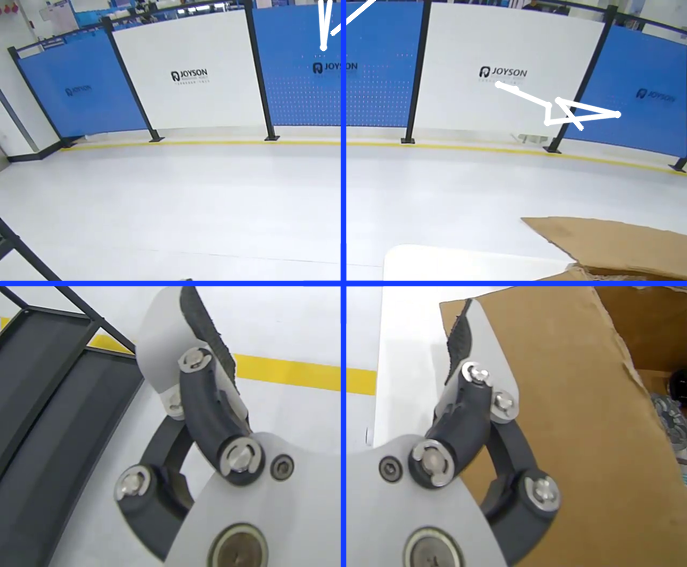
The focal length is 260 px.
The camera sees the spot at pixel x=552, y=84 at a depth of 2.10m.
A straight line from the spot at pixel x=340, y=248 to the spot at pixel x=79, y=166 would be 3.06m long.
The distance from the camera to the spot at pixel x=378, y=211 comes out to 1.81m.
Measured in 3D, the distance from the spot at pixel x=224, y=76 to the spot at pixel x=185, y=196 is 1.43m.
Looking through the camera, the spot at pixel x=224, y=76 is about 2.42m away.
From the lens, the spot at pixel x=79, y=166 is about 2.51m away.
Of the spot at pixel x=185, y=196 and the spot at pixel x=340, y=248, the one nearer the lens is the spot at pixel x=340, y=248.
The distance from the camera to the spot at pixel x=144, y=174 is 2.29m.
